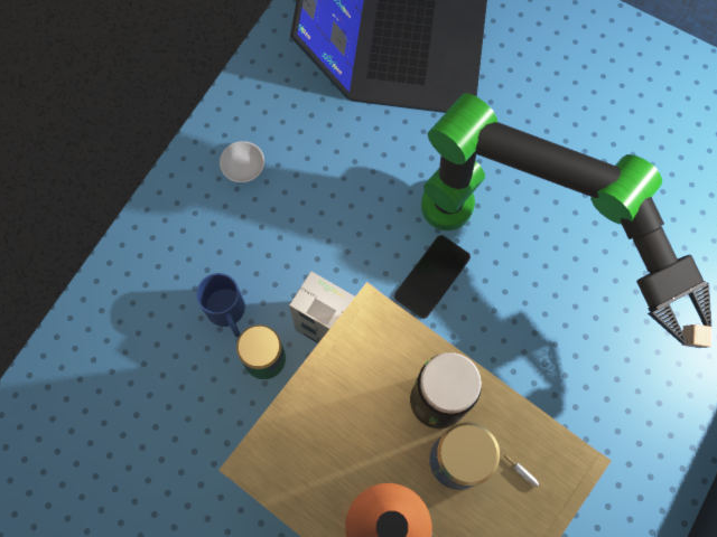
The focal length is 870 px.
Operator: Camera distance of point (692, 77)? A rough figure will do. Answer in a sentence.
Robot: Relative to the camera, point (692, 77) sits at a depth of 1.7 meters.
Operator: Estimate how far from the lens the phone at pixel (431, 276) is. A rough figure will do. Answer in a sentence.
Robot: The depth of the phone at pixel (431, 276) is 1.6 meters.
Operator: Estimate the true distance between the phone at pixel (431, 276) and the bowl at pixel (242, 161). A rough figure will do. Answer in a sentence.
Robot: Measured in 3D, the distance from the phone at pixel (431, 276) to the bowl at pixel (242, 161) is 0.4 meters.
Operator: I'm checking: the bowl at pixel (242, 161) further than 0.7 meters from the camera?
Robot: yes
Operator: Less than 3 meters between the lens and the mug at pixel (220, 299)?
Robot: yes
Operator: Who is nearer to the camera, point (372, 342) or point (249, 418)? Answer in a sentence.
Robot: From the camera's viewpoint, the closer of point (372, 342) and point (249, 418) is point (372, 342).
